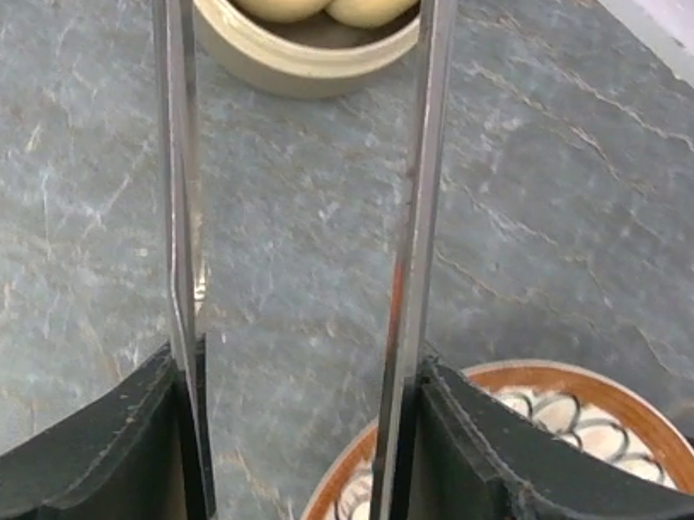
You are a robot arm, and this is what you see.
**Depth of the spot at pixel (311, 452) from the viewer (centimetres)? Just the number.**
32.1

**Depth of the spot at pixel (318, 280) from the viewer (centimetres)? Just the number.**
33.0

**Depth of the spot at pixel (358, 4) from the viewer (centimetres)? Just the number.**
30.7

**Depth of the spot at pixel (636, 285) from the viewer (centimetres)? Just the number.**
37.3

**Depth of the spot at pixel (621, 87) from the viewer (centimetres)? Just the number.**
38.3

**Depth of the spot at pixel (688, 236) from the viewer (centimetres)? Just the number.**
38.4

